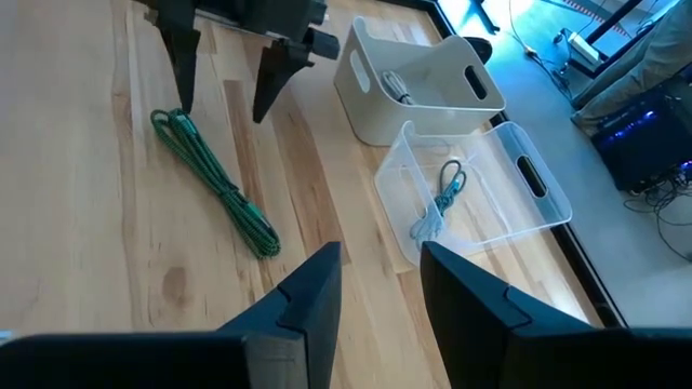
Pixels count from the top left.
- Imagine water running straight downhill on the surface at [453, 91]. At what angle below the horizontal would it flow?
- roughly 86°
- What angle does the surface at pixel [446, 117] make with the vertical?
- roughly 1°
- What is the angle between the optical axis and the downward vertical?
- roughly 38°
